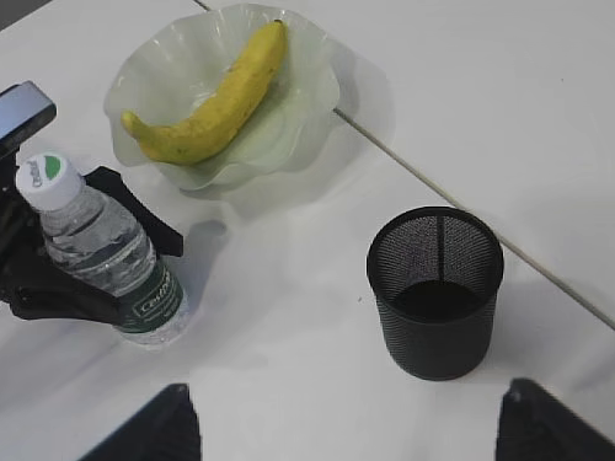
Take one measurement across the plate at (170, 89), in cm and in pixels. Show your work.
Actual span ≈ 20.2 cm
Opposite edges: (111, 126), (332, 69)
Span in the image = √((332 − 111)² + (126 − 69)²) = 228 px
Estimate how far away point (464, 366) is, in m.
0.424
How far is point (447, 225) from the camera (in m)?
0.404
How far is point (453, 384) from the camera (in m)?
0.435
